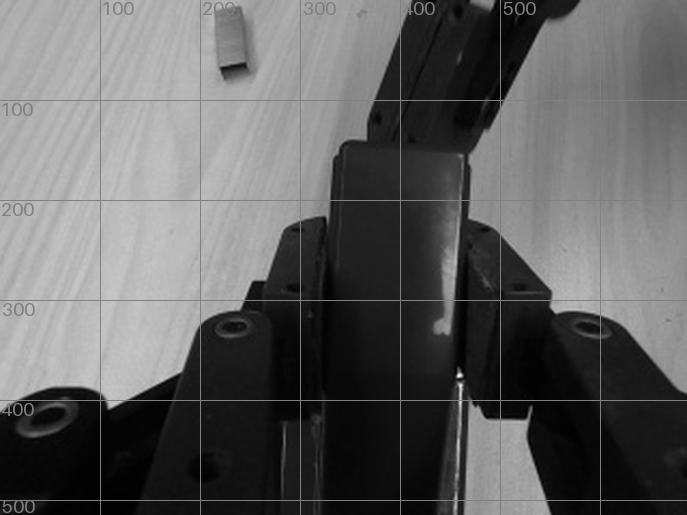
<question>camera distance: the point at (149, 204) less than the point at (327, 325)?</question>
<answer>No.</answer>
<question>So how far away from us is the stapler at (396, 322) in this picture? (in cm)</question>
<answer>7.4 centimetres.</answer>
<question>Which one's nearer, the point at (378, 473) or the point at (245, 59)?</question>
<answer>The point at (378, 473).</answer>
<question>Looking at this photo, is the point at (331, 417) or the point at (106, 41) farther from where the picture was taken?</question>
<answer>The point at (106, 41).</answer>
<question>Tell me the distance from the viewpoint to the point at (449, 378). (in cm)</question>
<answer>7.5 centimetres.</answer>
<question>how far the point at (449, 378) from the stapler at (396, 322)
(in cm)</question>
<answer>1.3 centimetres.</answer>
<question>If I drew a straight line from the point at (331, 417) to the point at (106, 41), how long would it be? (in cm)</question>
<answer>22.6 centimetres.</answer>
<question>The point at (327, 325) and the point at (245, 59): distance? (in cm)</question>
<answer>16.7 centimetres.</answer>
